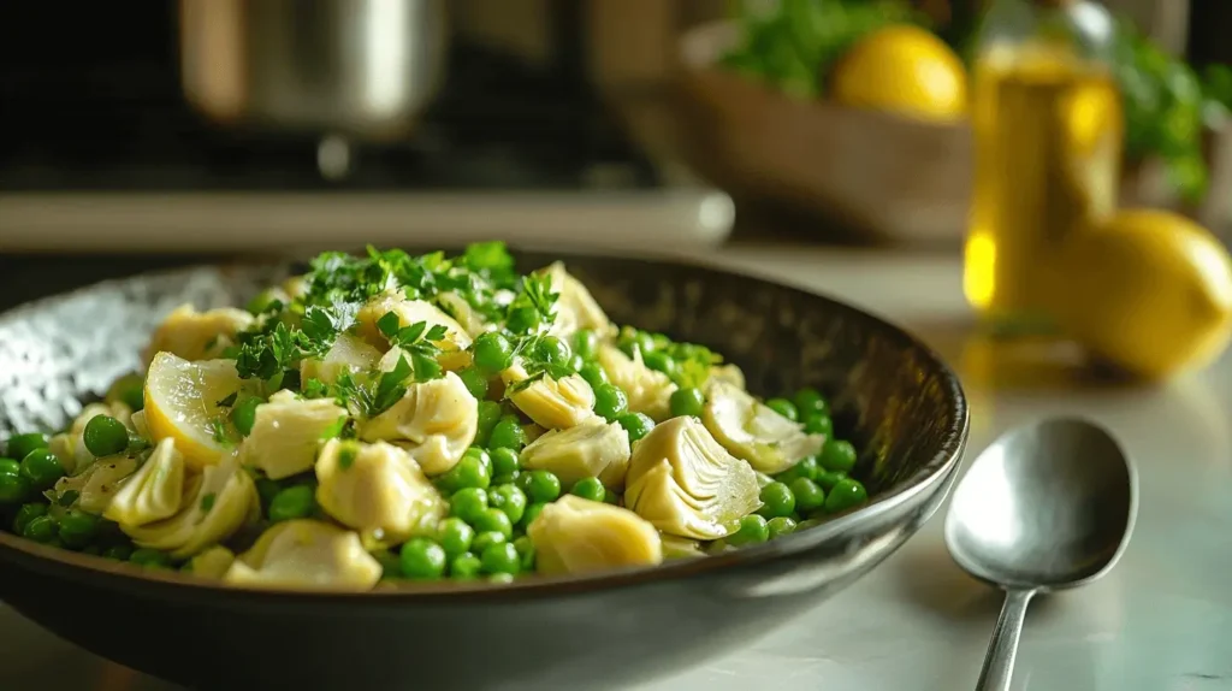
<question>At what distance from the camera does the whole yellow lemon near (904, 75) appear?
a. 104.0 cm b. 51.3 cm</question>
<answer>a</answer>
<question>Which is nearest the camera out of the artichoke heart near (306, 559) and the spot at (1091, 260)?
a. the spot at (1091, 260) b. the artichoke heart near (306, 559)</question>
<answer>b</answer>
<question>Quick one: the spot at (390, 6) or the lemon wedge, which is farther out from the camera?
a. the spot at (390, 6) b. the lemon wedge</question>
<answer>a</answer>
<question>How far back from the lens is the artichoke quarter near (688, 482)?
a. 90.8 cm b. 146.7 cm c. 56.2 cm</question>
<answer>c</answer>
